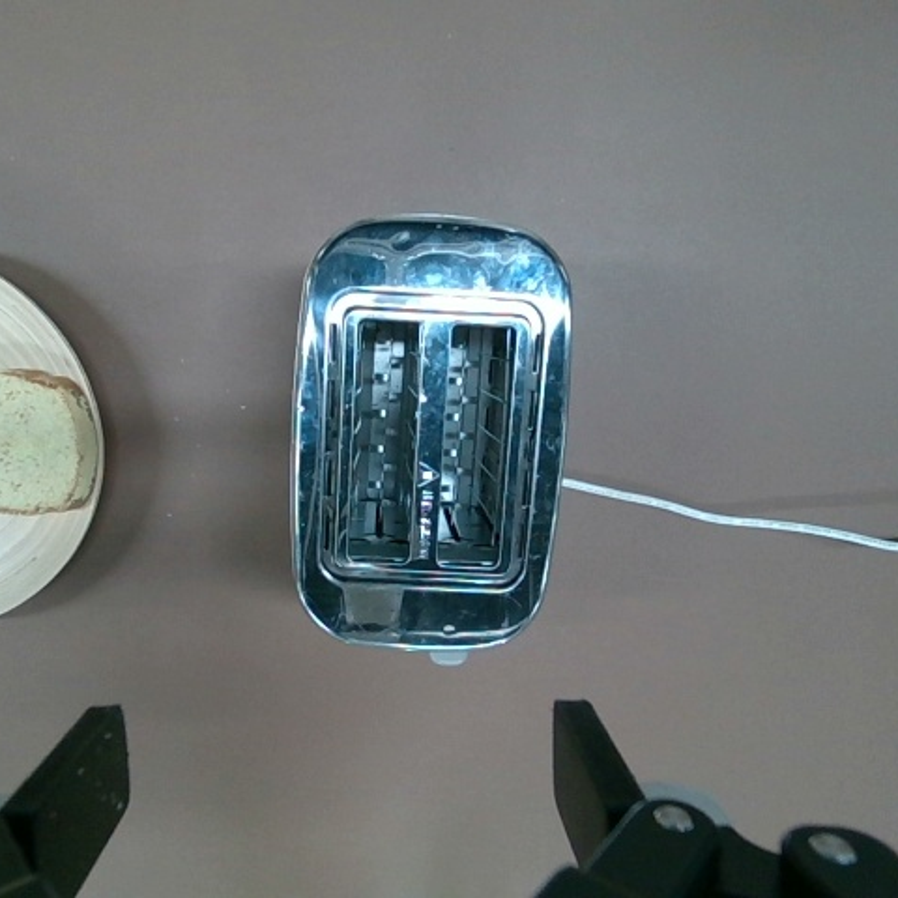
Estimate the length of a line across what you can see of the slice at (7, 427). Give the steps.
Actual span ≈ 11.3 cm
Edges: (7, 371), (7, 513)
Span in the image = 513 − 371 = 142 px
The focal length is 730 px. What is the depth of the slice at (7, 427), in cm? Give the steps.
Depth = focal length × actual span / span in the image = 730 × 11.3 / 142 = 58.1 cm
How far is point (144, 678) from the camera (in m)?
0.621
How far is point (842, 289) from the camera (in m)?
0.572
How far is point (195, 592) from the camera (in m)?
0.610
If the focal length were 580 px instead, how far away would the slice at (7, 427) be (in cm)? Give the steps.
Depth = focal length × actual span / span in the image = 580 × 11.3 / 142 = 46.2 cm
